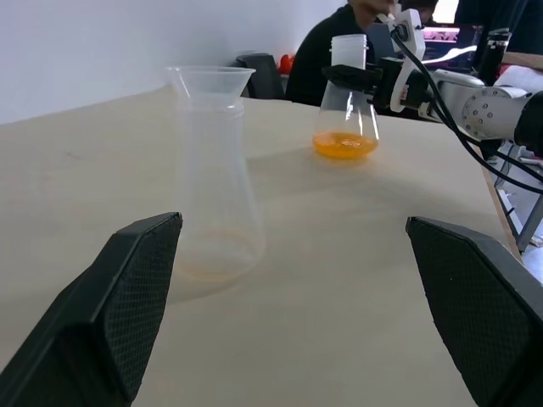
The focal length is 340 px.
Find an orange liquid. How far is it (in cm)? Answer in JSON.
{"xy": [333, 144], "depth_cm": 44.2}
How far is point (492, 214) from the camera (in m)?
0.34
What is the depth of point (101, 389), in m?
0.06
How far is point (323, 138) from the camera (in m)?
0.45
